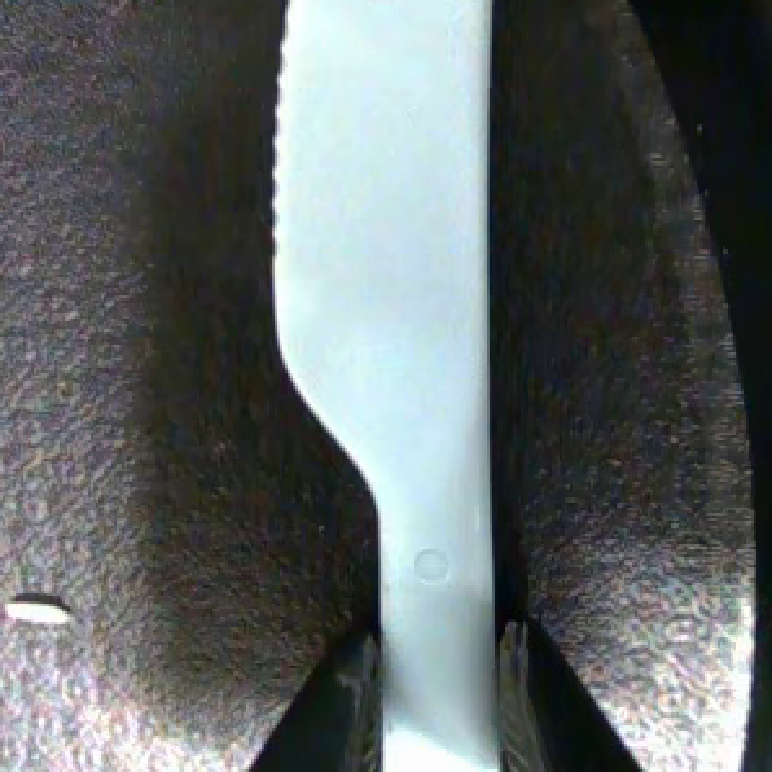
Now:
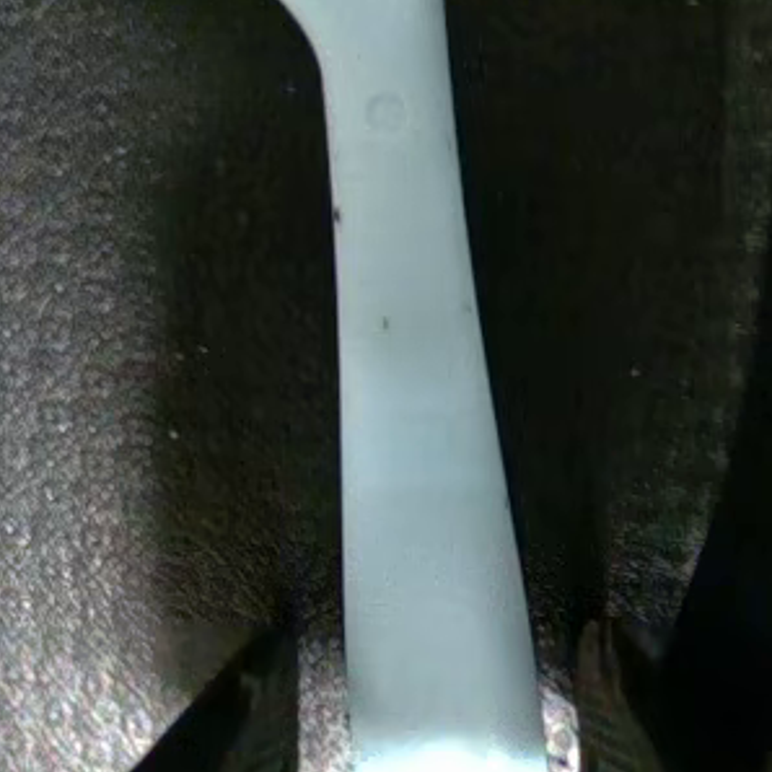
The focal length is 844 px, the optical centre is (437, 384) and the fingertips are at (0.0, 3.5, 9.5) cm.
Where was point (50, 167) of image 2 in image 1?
[112, 595]
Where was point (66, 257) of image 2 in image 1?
[131, 668]
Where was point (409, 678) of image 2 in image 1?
out of view
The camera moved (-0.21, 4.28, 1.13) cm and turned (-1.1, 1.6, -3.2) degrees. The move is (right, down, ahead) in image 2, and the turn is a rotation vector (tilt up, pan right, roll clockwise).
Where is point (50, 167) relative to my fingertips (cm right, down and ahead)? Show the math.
Same point in image 1: (112, 595)
Lens distortion: small
With the camera's turn undone = (112, 595) rotated by (1.1, -1.6, 3.2) degrees = (75, 561)
Parallax in y = 561 - 167 = 394 px
Pixels from centre = 561 - 384 = 177 px
Depth = (focal length * move down - pixels from centre * move ahead) / parallax = (844 * 4.28 - 177 * 1.13) / 394 = (3612.32 - 200.01) / 394 = 3412.31 / 394 = 8.7 cm
Right of the camera = (x - centre x) * depth / focal length = (50 - 437) * 8.7 / 844 = -4.0 cm
Down from the camera = (y - centre y) * depth / focal length = (167 - 384) * 8.7 / 844 = -2.2 cm
Offset = (right, down, depth) - fingertips = (-4.0, -2.2, 8.7) - (0.0, 3.5, 9.5) = (-4.0, -5.7, -0.8) cm
Would the fingertips close on that exact spot? no
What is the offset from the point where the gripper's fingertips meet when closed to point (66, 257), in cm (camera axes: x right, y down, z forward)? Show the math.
Same point in image 1: (131, 668)
Lens distortion: small
With the camera's turn undone = (131, 668) rotated by (1.1, -1.6, 3.2) degrees = (91, 635)
Parallax in y = 635 - 257 = 378 px
Pixels from centre = 635 - 384 = 251 px
Depth = (focal length * move down - pixels from centre * move ahead) / parallax = (844 * 4.28 - 251 * 1.13) / 378 = (3612.32 - 283.63) / 378 = 3328.69 / 378 = 8.8 cm
Right of the camera = (x - centre x) * depth / focal length = (66 - 437) * 8.8 / 844 = -3.9 cm
Down from the camera = (y - centre y) * depth / focal length = (257 - 384) * 8.8 / 844 = -1.3 cm
Offset = (right, down, depth) - fingertips = (-3.9, -1.3, 8.8) - (0.0, 3.5, 9.5) = (-3.9, -4.8, -0.7) cm
Would the fingertips close on that exact spot? no
